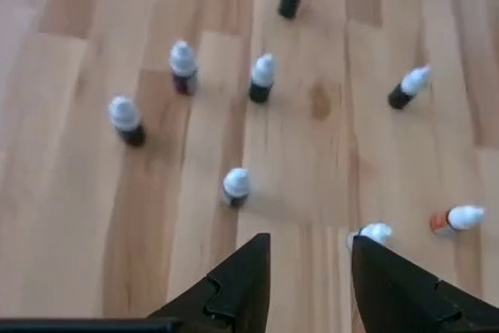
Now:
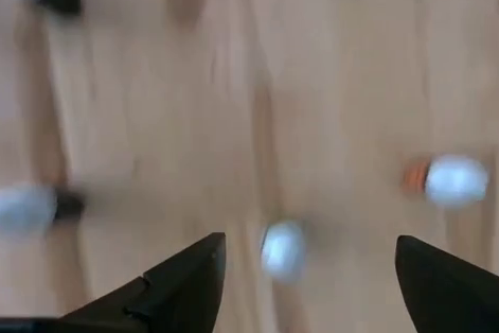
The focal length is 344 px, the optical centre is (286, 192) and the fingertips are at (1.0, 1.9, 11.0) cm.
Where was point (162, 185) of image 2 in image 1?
[293, 197]
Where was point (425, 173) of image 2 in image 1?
[441, 218]
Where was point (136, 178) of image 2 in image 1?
[278, 191]
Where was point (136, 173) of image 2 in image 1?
[279, 188]
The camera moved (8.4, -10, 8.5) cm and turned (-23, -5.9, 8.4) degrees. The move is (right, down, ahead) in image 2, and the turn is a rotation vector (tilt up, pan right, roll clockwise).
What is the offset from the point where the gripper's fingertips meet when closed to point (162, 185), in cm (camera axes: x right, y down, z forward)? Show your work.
Same point in image 1: (293, 197)
Lens distortion: small
Corrected for the turn = (293, 197) rotated by (23, 5.9, -8.4) degrees = (321, 48)
Parallax in x = 321 - 162 = 159 px
Pixels from centre = 321 - 286 = 35 px
Depth = (focal length * move right - pixels from centre * move ahead) / parallax = (344 * 8.4 - 35 * 8.5) / 159 = (2889.6 - 297.5) / 159 = 2592.1 / 159 = 16.3 cm
Right of the camera = (x - centre x) * depth / focal length = (162 - 286) * 16.3 / 344 = -5.9 cm
Down from the camera = (y - centre y) * depth / focal length = (185 - 192) * 16.3 / 344 = -0.3 cm
From the fingertips = (right, down, depth) - fingertips = (-5.9, -0.3, 16.3) - (1.0, 1.9, 11.0) = (-6.9, -2.2, 5.3) cm
Between the fingers? no
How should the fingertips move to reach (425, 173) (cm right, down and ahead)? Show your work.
Same point in image 1: (441, 218)
Lens distortion: small
Corrected for the turn = (441, 218) rotated by (23, 5.9, -8.4) degrees = (490, 44)
Parallax in y = 44 - 173 = -129 px
Pixels from centre = 44 - 192 = -148 px
Depth = (focal length * move down - pixels from centre * move ahead) / parallax = (344 * (-10) - (-148) * 8.5) / (-129) = (-3440 - (-1258)) / (-129) = -2182 / (-129) = 16.9 cm
Right of the camera = (x - centre x) * depth / focal length = (425 - 286) * 16.9 / 344 = 6.8 cm
Down from the camera = (y - centre y) * depth / focal length = (173 - 192) * 16.9 / 344 = -0.9 cm
From the fingertips = (right, down, depth) - fingertips = (6.8, -0.9, 16.9) - (1.0, 1.9, 11.0) = (5.8, -2.8, 5.9) cm
Between the fingers? no
